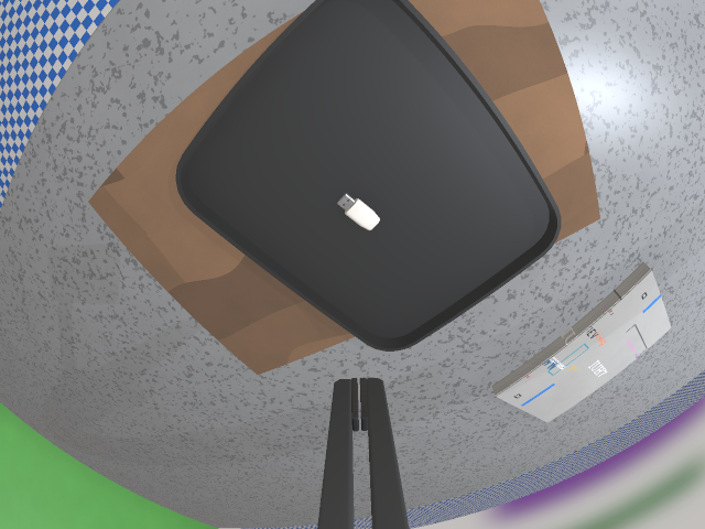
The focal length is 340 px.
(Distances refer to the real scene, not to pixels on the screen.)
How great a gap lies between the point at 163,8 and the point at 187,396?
343mm

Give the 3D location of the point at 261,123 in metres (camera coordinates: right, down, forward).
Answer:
(-0.049, -0.075, 0.168)

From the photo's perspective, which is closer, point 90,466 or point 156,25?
point 156,25

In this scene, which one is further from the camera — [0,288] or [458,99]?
[0,288]

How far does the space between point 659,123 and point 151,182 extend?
351 mm

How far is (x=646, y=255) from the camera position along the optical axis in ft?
0.725

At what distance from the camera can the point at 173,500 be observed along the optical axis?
0.593m

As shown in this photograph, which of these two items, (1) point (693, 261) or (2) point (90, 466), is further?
(2) point (90, 466)

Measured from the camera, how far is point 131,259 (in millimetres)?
218

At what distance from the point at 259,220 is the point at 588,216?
22.5cm

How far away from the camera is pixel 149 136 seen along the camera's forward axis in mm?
169

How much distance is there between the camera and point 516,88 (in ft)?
0.517

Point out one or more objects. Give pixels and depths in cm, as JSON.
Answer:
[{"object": "plug", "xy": [359, 212], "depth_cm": 19.1}, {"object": "tray", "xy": [381, 148], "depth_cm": 17.7}, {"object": "book", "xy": [589, 349], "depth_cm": 26.5}]

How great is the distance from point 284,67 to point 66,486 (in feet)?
3.016

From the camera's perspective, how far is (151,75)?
150mm

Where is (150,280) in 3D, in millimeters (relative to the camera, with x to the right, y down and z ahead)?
(-154, 12, 229)

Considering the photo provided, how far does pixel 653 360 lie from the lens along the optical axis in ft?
1.031

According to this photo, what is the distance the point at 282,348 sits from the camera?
267 millimetres
